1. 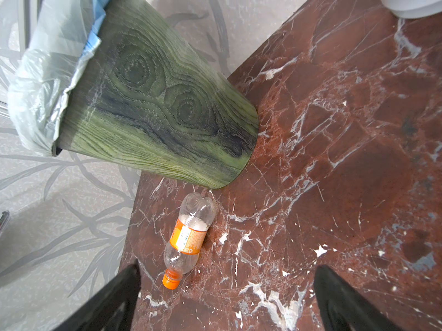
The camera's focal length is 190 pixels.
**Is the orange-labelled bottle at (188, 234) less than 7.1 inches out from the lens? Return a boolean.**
False

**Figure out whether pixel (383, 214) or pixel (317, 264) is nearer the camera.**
Pixel (383, 214).

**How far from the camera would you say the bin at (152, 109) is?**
8.5 inches.

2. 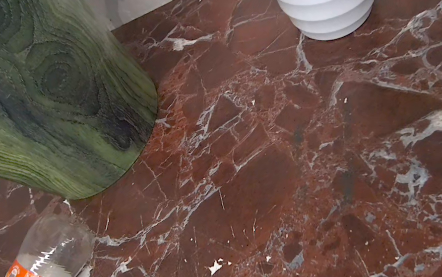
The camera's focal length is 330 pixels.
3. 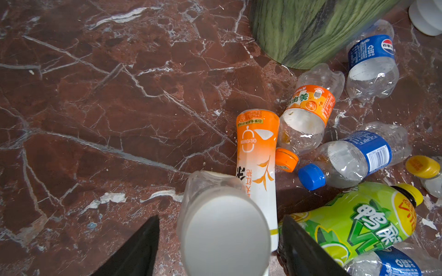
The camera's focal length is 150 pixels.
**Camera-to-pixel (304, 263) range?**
2.7 inches.

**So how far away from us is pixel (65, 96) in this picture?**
8.9 inches.

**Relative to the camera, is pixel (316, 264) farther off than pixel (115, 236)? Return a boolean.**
False

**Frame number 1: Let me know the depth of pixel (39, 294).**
23.0 inches.

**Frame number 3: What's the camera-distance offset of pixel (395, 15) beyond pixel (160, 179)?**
5.5 inches.

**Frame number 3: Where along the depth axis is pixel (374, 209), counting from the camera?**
7.1 inches.

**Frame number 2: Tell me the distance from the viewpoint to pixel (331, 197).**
11.5 inches.

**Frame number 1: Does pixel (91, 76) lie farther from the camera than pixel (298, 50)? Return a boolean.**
False

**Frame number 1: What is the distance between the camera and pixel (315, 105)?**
10.1 inches.

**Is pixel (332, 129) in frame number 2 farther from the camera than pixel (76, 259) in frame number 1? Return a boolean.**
False

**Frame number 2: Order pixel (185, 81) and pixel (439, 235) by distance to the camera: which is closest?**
Pixel (439, 235).

